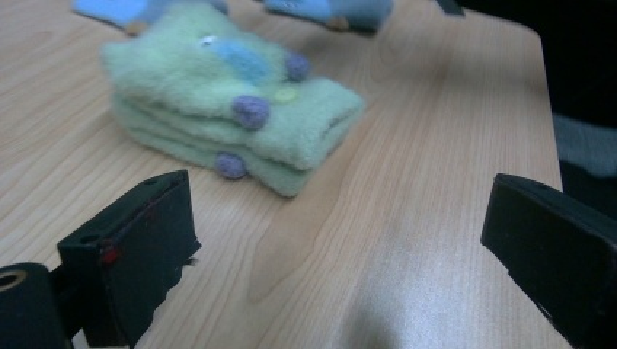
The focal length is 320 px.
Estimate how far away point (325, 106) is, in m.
0.145
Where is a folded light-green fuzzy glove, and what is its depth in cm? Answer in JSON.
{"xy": [233, 109], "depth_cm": 13.6}
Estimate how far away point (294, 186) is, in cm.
14.7
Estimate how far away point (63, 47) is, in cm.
21.4
